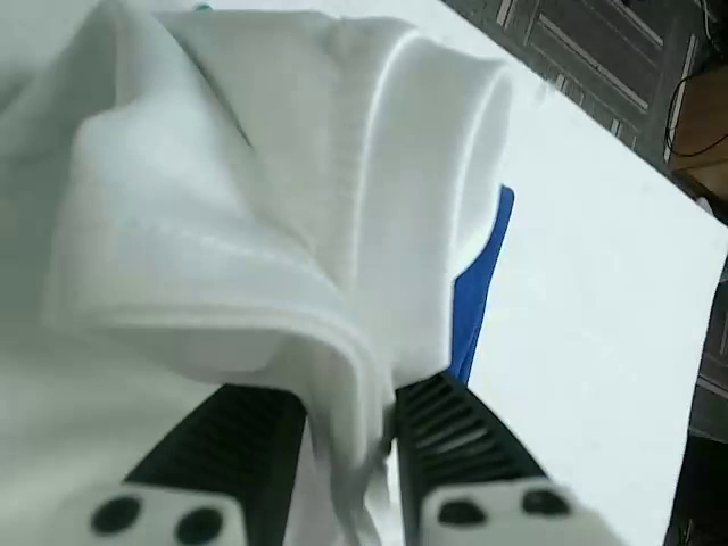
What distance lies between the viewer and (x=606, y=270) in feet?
1.147

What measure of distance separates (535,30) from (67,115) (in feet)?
4.320

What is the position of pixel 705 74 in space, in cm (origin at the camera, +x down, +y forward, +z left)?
(-56.8, 146.2, -94.1)

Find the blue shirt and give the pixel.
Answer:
(478, 283)

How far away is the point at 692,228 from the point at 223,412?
395mm

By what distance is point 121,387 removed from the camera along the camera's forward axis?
0.238m

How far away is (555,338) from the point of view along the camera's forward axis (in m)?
0.326

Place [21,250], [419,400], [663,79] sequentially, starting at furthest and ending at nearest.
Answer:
[663,79]
[21,250]
[419,400]

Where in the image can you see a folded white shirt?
[249, 193]

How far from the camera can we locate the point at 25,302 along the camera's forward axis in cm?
20.4

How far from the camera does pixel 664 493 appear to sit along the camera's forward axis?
0.365 metres

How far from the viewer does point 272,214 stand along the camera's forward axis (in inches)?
5.12

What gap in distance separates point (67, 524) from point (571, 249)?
315mm

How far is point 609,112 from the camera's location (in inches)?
54.85

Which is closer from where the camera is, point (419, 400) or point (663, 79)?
point (419, 400)

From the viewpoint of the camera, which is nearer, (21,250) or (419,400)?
(419,400)

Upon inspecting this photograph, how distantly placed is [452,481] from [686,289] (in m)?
0.363

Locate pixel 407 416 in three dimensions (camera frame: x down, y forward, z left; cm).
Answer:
(3.3, 11.7, -0.7)

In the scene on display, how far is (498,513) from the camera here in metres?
0.086
